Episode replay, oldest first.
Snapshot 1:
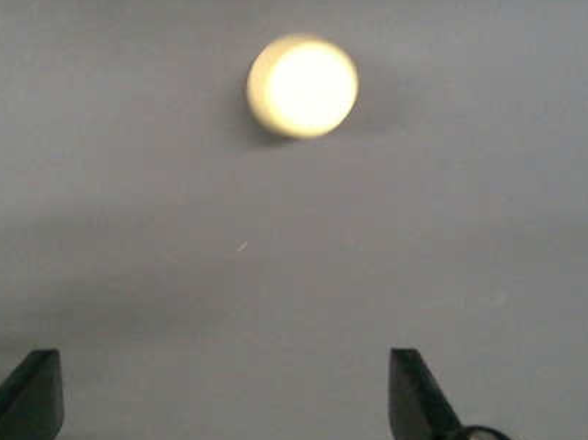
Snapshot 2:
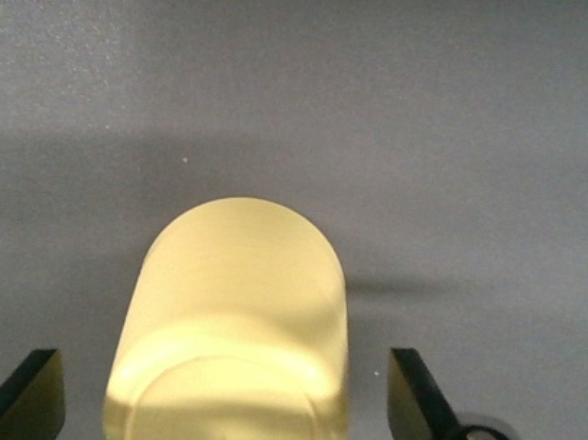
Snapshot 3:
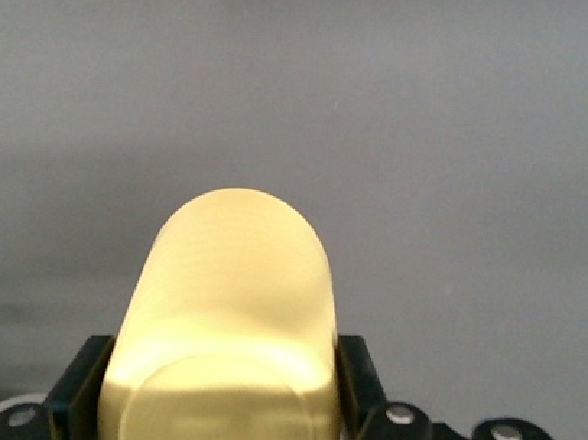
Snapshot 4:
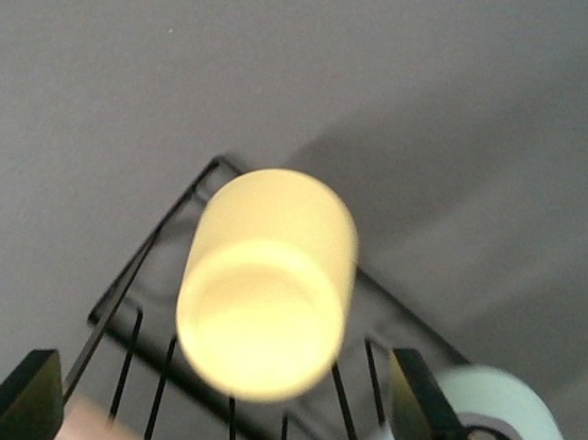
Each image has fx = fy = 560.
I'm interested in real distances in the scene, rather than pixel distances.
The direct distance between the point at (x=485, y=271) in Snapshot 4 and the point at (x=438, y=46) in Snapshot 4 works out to 5.6 inches.
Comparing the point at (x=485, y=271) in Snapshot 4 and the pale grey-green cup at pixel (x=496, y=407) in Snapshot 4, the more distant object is the point at (x=485, y=271) in Snapshot 4.
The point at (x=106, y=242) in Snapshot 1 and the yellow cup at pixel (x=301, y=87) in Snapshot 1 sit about 8.5 inches from each other.
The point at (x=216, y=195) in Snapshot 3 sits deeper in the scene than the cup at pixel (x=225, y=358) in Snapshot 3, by 3.1 inches.
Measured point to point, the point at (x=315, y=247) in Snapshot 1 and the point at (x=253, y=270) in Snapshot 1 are 2.2 inches apart.
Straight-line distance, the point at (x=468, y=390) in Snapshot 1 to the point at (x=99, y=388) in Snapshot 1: 12.9 inches.
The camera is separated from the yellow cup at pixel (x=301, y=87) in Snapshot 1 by 13.8 inches.
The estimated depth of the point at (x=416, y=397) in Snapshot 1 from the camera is 5.1 inches.
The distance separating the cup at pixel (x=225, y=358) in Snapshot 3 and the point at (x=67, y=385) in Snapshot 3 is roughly 1.5 inches.
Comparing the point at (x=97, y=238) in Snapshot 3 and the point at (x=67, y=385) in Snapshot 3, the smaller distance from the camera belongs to the point at (x=67, y=385) in Snapshot 3.
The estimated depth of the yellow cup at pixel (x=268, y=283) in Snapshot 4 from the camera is 7.6 inches.
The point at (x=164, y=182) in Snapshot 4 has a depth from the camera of 13.1 inches.
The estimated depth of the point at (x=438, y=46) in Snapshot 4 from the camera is 12.7 inches.
